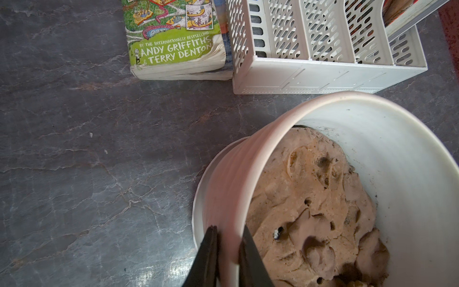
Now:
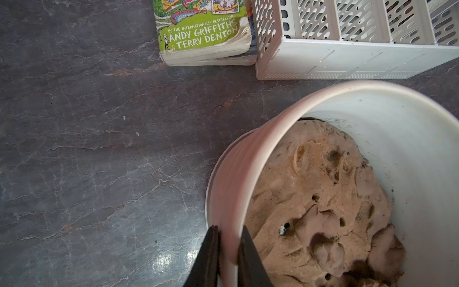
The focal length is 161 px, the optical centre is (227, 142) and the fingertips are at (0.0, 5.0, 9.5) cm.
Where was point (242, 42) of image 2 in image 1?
[216, 59]
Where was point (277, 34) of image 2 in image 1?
[249, 53]
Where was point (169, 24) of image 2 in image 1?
[140, 39]
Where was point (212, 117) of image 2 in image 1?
[188, 132]
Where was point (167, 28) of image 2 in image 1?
[139, 43]
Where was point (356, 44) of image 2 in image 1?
[324, 63]
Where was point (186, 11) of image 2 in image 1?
[159, 26]
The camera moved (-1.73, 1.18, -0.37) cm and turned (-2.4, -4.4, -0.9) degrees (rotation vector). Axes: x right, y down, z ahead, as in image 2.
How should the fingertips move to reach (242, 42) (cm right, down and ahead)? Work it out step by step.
Match in image 1: (216, 59)
Lens distortion: small
Without the rotation = (216, 59) rotated by (2.4, 4.4, 0.9) degrees = (230, 50)
Parallax in x = 230 - 242 = -12 px
Pixels from centre = 230 - 227 = 3 px
Depth = (focal length * move right - pixels from centre * move ahead) / parallax = (161 * (-1.73) - 3 * (-0.37)) / (-12) = (-278.53 - (-1.11)) / (-12) = -277.42 / (-12) = 23.1 cm
Right of the camera: about 2.1 cm
Down from the camera: about -13.3 cm
Offset = (right, down, depth) - fingertips = (2.1, -13.3, 23.1) - (0.0, 5.0, 9.5) = (2.1, -18.3, 13.6) cm
Between the fingers? no
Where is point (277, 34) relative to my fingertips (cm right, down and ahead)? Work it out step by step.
Match in image 1: (249, 53)
Lens distortion: small
Without the rotation = (249, 53) rotated by (2.4, 4.4, 0.9) degrees = (264, 43)
Parallax in x = 264 - 277 = -13 px
Pixels from centre = 264 - 227 = 37 px
Depth = (focal length * move right - pixels from centre * move ahead) / parallax = (161 * (-1.73) - 37 * (-0.37)) / (-13) = (-278.53 - (-13.69)) / (-13) = -264.84 / (-13) = 20.4 cm
Right of the camera: about 6.3 cm
Down from the camera: about -12.8 cm
Offset = (right, down, depth) - fingertips = (6.3, -12.8, 20.4) - (0.0, 5.0, 9.5) = (6.3, -17.8, 10.9) cm
Between the fingers? no
